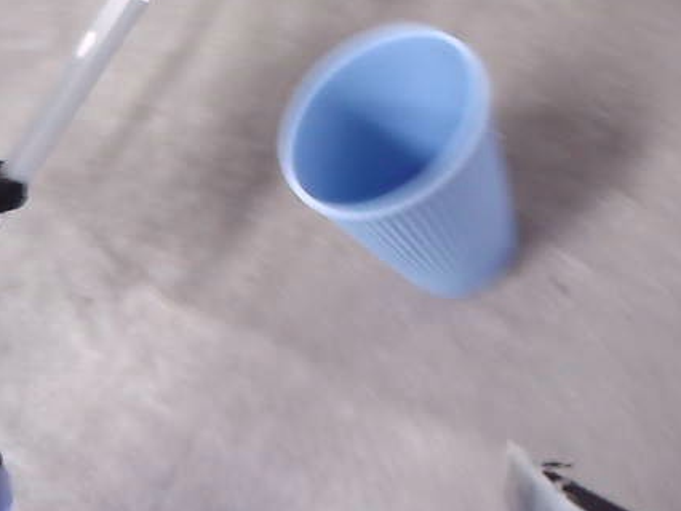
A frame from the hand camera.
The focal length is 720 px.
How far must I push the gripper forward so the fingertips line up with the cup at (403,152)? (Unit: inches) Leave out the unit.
9.3
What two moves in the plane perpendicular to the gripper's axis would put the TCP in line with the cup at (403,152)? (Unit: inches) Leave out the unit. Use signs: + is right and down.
[+2.6, -1.2]
